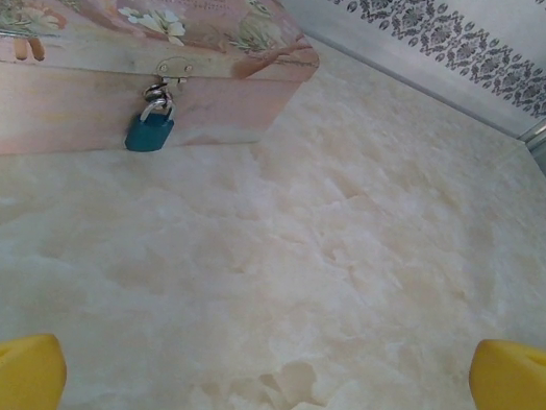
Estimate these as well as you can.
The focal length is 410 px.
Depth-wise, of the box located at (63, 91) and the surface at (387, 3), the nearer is the box located at (63, 91).
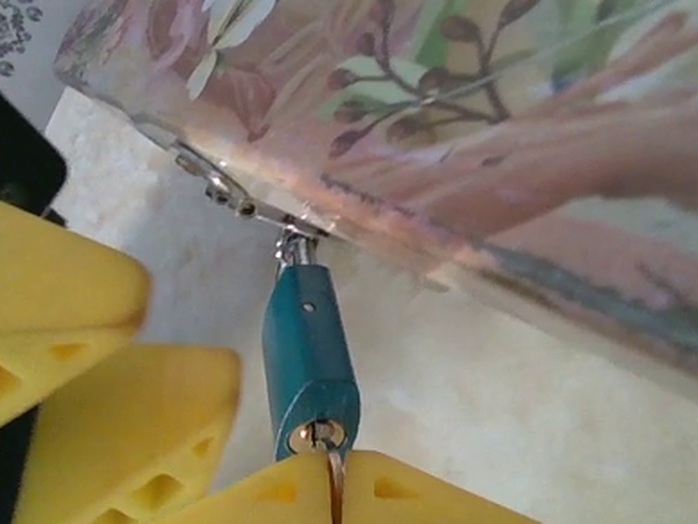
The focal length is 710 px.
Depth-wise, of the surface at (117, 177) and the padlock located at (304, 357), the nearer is the padlock located at (304, 357).
